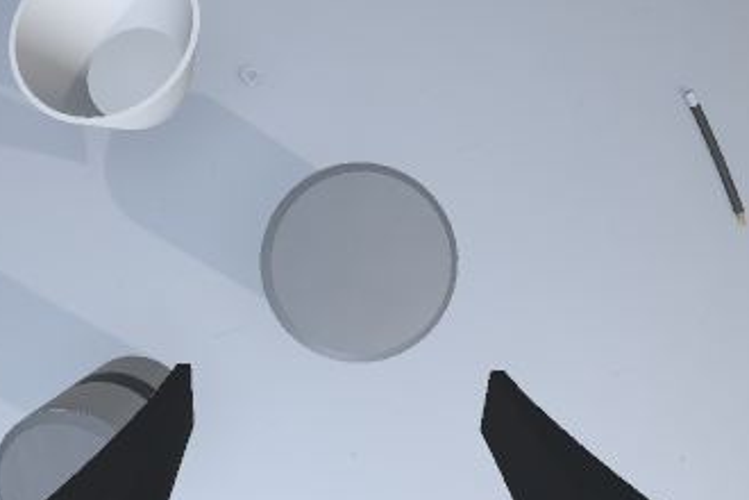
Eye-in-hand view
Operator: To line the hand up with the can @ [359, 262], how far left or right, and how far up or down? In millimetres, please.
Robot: 11 millimeters right, then 12 millimeters up.
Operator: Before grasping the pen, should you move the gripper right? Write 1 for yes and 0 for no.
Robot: 1
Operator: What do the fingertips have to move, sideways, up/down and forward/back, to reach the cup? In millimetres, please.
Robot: 124 millimeters left, then 111 millimeters up, then 203 millimeters forward.
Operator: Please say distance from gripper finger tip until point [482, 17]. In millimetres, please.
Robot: Approx. 279 millimeters.
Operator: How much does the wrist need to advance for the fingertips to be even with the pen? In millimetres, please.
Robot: Approx. 213 millimeters.
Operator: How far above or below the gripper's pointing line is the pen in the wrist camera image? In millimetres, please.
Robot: 53 millimeters up.
